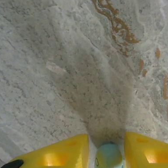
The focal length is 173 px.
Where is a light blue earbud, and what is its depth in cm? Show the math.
Location: (108, 162)
Edge pixels: (95, 162), (122, 162)
Apparent span = 122 − 95 = 27 px
Actual span ≈ 1.5 cm
Depth = focal length × actual span / apparent span = 173 × 1.5 / 27 = 9.6 cm
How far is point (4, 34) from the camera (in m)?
0.079
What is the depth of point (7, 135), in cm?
10.1
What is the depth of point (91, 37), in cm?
7.7
